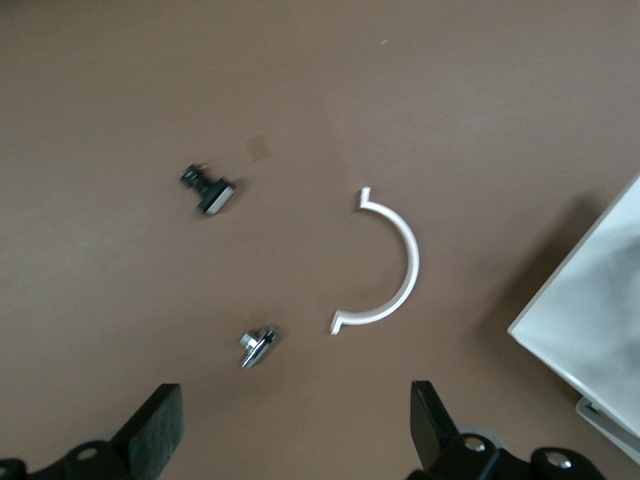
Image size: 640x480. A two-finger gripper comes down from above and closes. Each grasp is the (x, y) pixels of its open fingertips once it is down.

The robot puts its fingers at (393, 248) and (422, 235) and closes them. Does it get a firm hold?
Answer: Yes

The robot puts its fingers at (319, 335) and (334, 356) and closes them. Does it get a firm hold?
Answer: No

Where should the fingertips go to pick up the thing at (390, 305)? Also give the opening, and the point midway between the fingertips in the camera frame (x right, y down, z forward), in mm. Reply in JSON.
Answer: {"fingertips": [[397, 271], [420, 276]], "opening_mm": 32, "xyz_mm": [115, 39, 519]}

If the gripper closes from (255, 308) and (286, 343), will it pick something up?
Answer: No

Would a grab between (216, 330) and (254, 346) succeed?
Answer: No

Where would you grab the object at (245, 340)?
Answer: [[237, 330], [271, 357]]

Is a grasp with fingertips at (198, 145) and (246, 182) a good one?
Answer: No

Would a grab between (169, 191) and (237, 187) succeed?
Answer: No

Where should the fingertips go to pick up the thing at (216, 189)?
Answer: [[195, 219], [228, 166]]

